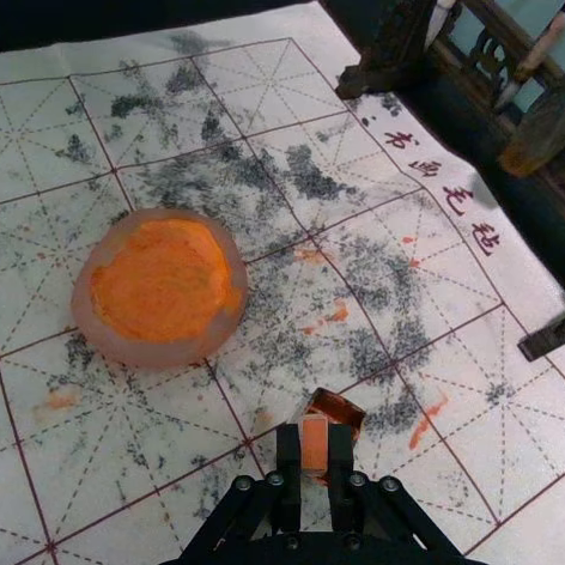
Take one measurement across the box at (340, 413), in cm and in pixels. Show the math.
Physical size ≈ 2.7 cm
Edges: (311, 397), (361, 424)
Size in pixels = sqrt((361 - 311)^2 + (424 - 397)^2) = 57 px
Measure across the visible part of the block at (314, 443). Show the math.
Physical size ≈ 1.9 cm
Edges: (314, 414), (314, 475)
Size in pixels = 475 - 414 = 61 px
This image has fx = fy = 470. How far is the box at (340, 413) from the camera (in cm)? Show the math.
Distance from the camera = focal length * physical size / size in pixels = 470 * 2.7 / 57 = 22.3 cm
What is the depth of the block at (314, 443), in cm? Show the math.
Distance from the camera = focal length * physical size / size in pixels = 470 * 1.9 / 61 = 14.6 cm
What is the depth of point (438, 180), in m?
0.354
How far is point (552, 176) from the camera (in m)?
0.298
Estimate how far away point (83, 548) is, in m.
0.210
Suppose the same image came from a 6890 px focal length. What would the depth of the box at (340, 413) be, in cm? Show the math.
Distance from the camera = focal length * physical size / size in pixels = 6890 * 2.7 / 57 = 326.4 cm
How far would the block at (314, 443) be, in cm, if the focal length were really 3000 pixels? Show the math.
Distance from the camera = focal length * physical size / size in pixels = 3000 * 1.9 / 61 = 93.4 cm
